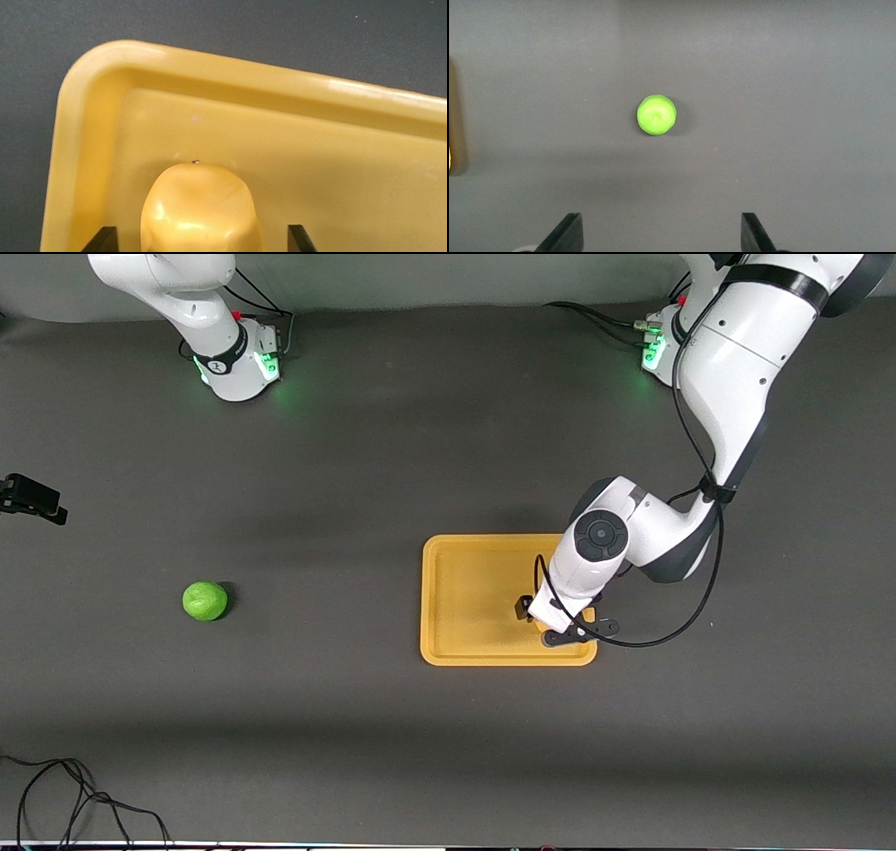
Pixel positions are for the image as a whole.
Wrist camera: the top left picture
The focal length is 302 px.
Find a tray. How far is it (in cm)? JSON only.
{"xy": [205, 67], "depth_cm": 17.1}
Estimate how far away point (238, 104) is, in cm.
19.3
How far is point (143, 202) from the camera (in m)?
0.19
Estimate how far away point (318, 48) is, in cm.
19.7
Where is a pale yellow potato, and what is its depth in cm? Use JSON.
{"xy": [203, 241], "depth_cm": 14.6}
